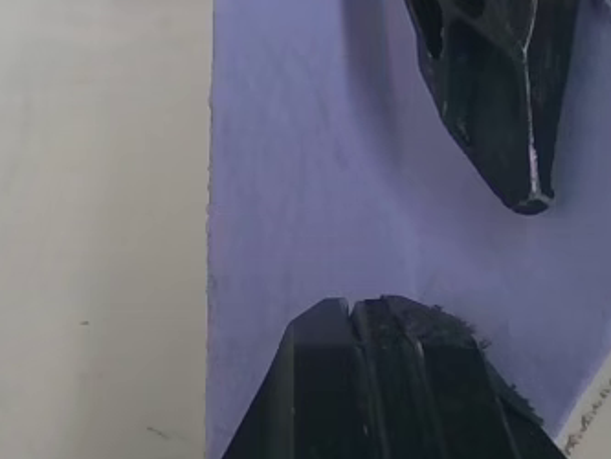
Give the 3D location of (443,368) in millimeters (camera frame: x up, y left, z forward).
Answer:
(-13, -13, 70)

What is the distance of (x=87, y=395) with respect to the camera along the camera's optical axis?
0.10m

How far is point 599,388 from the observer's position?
0.312 ft

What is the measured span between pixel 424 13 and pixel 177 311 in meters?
0.06

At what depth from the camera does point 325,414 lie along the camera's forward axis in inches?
2.55

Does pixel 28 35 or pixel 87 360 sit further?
pixel 28 35

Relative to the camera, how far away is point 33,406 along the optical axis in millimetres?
103

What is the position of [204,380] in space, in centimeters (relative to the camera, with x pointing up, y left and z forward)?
(-2.1, 1.4, 10.1)

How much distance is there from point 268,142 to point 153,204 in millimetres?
21

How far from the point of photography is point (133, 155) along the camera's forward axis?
12.4cm

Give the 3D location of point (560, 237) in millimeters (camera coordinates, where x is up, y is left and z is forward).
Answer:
(-1, -35, 100)

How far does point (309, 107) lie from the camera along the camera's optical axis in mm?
121

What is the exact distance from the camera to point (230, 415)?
0.325ft

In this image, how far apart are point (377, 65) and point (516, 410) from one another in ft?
0.24

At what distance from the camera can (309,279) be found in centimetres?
10.4

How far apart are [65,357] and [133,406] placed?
0.01 metres

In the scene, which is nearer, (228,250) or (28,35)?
(228,250)

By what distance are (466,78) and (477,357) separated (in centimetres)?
3.8

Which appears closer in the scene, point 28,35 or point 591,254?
point 591,254

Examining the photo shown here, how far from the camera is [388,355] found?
0.07 m
